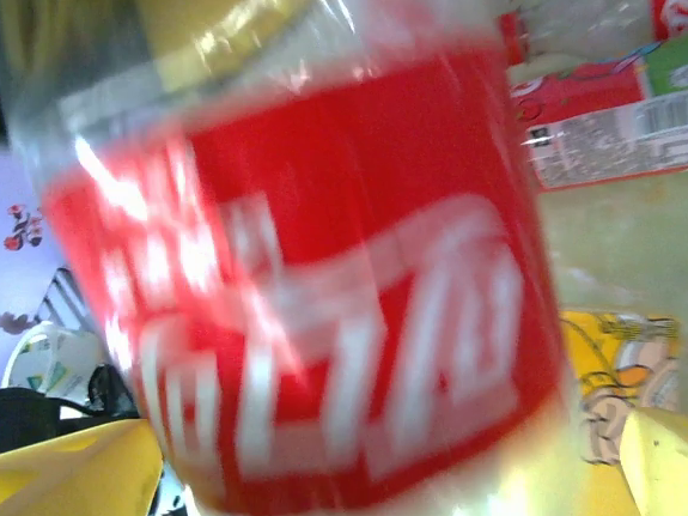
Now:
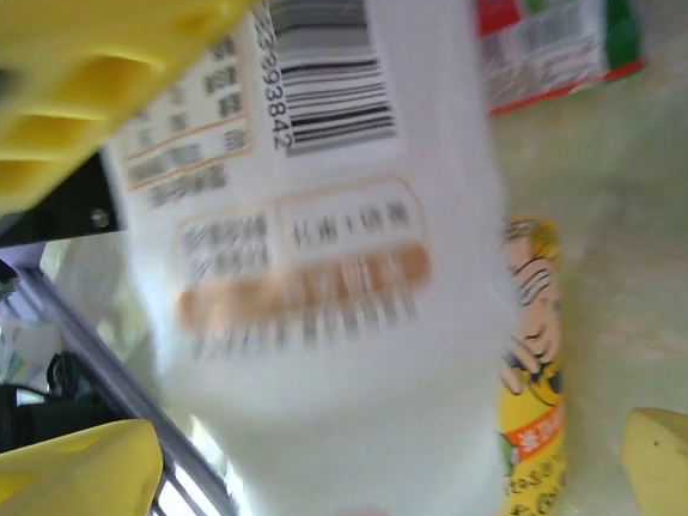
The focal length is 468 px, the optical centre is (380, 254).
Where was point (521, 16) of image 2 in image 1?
[643, 96]
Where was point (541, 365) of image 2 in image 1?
hidden
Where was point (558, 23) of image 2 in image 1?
[685, 107]
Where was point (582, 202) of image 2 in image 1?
[682, 285]
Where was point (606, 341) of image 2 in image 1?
out of view
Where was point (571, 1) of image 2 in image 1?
out of view
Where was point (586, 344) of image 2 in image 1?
hidden
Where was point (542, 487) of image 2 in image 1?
out of view
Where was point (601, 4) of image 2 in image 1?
out of view
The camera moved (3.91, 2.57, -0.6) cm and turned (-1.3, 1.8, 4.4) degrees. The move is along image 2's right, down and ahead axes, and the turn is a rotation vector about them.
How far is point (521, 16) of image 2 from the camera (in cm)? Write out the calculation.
Same point in image 1: (643, 96)
Lens distortion: small
Without the rotation = (643, 96) rotated by (1.3, -1.8, -4.4) degrees = (613, 68)
Parallax in x = 613 - 521 = 92 px
Pixels from centre = 613 - 380 = 233 px
Depth = (focal length × move right - pixels from centre × move ahead) / parallax = (468 × 3.91 - 233 × (-0.6)) / 92 = (1829.88 - (-139.8)) / 92 = 1969.68 / 92 = 21.4 cm
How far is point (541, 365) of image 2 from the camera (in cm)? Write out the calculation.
Same point in image 1: hidden, so can't triangulate
Depth ≈ 18.6 cm
